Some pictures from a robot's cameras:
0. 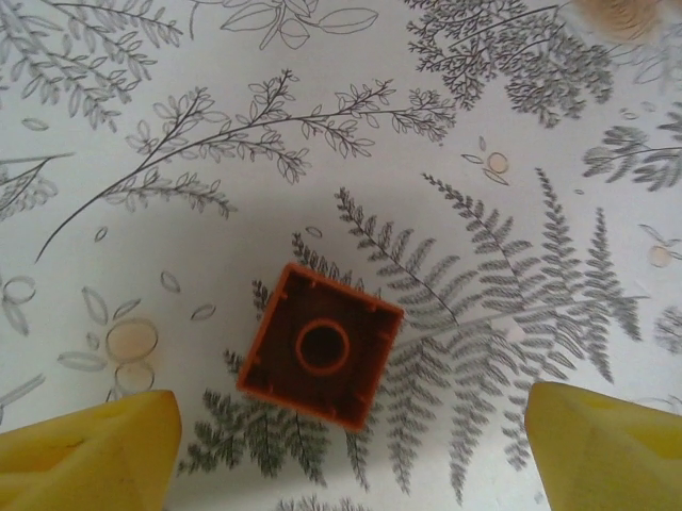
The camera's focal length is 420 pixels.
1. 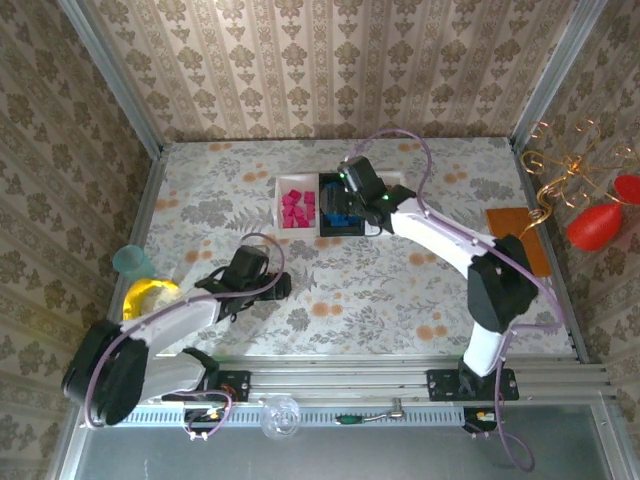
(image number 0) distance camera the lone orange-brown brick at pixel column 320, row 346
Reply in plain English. 4.2 inches, roughly.
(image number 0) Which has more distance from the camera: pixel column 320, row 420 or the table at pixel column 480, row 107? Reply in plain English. The table at pixel column 480, row 107 is more distant.
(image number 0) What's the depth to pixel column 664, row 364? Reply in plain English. 5.9 inches, roughly.
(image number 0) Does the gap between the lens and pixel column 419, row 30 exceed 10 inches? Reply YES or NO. NO
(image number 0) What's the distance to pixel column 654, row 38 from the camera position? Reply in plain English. Maybe 6.4 inches.
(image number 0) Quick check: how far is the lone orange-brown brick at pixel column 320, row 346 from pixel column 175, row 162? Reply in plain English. Around 2.6 inches, point to point.
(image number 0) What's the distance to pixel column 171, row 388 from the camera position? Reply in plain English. That's 4.4 inches.
